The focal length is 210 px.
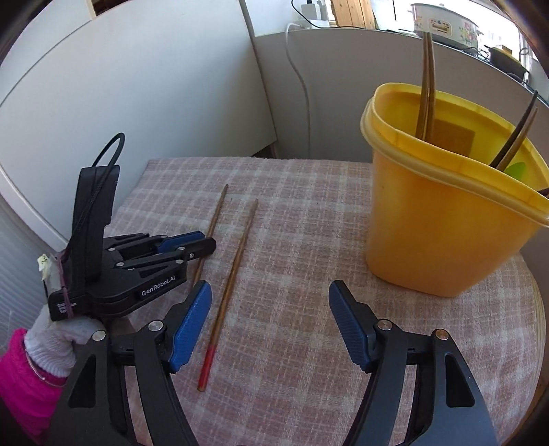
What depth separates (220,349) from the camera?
16.1cm

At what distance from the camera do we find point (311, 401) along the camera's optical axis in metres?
0.121

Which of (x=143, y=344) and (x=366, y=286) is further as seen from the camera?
(x=366, y=286)

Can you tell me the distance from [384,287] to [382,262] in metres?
0.033

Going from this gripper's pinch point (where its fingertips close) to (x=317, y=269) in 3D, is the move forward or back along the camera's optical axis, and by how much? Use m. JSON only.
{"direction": "forward", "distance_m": 0.061}

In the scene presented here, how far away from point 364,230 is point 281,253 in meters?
0.090

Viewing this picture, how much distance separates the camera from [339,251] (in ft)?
0.643

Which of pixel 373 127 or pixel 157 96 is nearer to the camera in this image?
pixel 373 127

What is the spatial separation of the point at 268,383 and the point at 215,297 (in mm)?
95

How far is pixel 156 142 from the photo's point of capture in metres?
0.376

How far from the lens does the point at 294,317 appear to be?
168 mm

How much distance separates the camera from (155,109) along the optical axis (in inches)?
13.08

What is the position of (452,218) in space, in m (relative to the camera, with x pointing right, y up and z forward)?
(0.088, 0.005, 0.075)

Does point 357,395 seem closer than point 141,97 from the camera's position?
Yes

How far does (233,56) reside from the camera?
35.6 cm

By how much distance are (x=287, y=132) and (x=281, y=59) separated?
8.15 inches

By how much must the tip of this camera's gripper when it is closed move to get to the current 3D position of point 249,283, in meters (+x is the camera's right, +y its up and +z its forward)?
(-0.021, -0.017, 0.066)

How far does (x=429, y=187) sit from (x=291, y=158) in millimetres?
547

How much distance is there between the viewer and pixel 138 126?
32.8 centimetres

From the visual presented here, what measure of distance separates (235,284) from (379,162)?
0.532 feet

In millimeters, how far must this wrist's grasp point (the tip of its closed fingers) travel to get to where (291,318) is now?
59

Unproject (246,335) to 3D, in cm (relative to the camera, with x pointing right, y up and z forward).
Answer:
(-2.1, -9.3, 16.6)

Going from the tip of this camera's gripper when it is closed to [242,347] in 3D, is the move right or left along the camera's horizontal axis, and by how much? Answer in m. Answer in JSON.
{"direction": "left", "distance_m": 0.026}

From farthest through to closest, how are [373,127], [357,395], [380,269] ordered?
1. [380,269]
2. [357,395]
3. [373,127]

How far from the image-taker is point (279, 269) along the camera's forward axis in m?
0.198

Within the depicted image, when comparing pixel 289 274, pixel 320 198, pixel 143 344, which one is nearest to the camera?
pixel 143 344

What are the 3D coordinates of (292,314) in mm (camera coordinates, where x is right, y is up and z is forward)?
(18, -74, 170)
